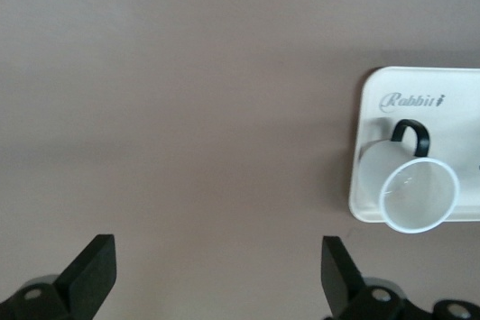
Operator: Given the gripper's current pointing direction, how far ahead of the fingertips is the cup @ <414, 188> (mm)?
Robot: 307 mm
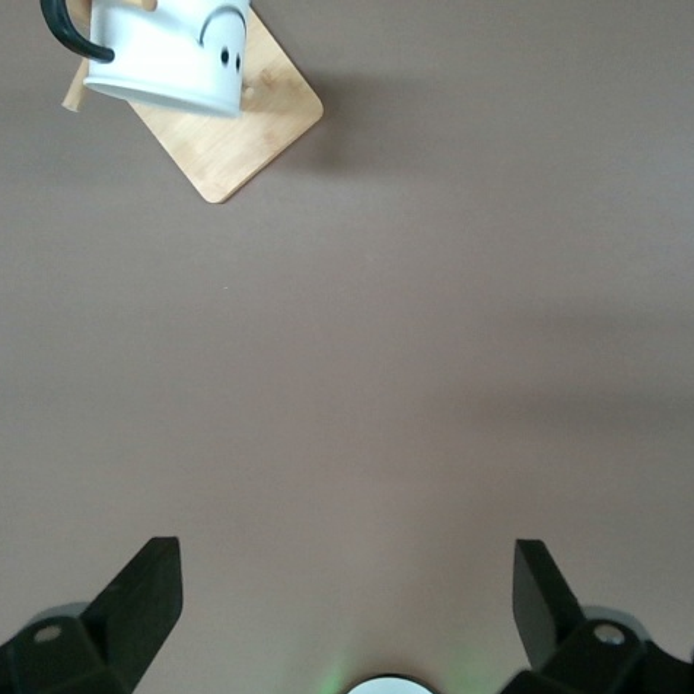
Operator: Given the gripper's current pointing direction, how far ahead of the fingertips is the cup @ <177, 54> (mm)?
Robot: 176 mm
